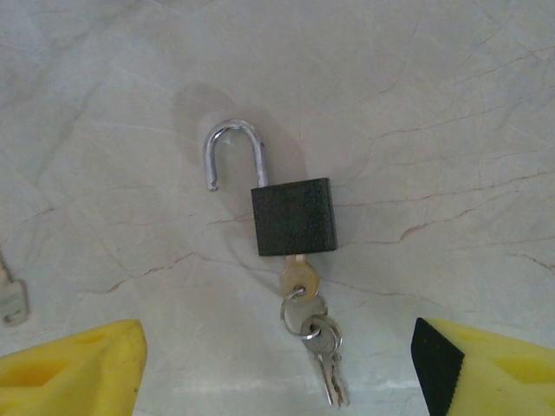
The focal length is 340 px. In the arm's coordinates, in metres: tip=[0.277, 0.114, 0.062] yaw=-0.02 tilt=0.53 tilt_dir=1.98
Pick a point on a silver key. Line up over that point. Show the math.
Silver key: pixel (324, 346)
Going straight down, the gripper lands at: (304, 298)
Gap right in the image ≈ 0.006 m
Gap up in the image ≈ -0.020 m
Image right, in the arm's axes = (cos(yaw), sin(yaw)) = (cos(-0.02), sin(-0.02)) = (1.000, -0.020)
Image up, in the arm's axes = (-sin(yaw), cos(yaw)) = (0.020, 1.000)
Move = gap right * image right + gap up * image up = 0.006 * (1.000, -0.020) + (-0.020) * (0.020, 1.000) = (0.006, -0.020) m
New position = tip + move = (0.277, 0.114) + (0.006, -0.020) = (0.283, 0.094) m
Length of the move = sqrt(0.006^2 + (-0.020)^2) = 0.021 m
Lined up to begin with (within 0.02 m)? 0.021 >= 0.02, so no
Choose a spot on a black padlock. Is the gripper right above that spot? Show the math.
Black padlock: pixel (293, 212)
Going straight down, the gripper lands at: (304, 298)
Gap right in the image ≈ -0.004 m
Gap up in the image ≈ 0.035 m
Image right, in the arm's axes = (cos(yaw), sin(yaw)) = (cos(-0.02), sin(-0.02)) = (1.000, -0.020)
Image up, in the arm's axes = (-sin(yaw), cos(yaw)) = (0.020, 1.000)
Move = gap right * image right + gap up * image up = -0.004 * (1.000, -0.020) + 0.035 * (0.020, 1.000) = (-0.003, 0.035) m
New position = tip + move = (0.277, 0.114) + (-0.003, 0.035) = (0.274, 0.149) m
Length of the move = sqrt((-0.003)^2 + 0.035^2) = 0.035 m
Lined up (within 0.02 m)? 0.035 >= 0.02, so no
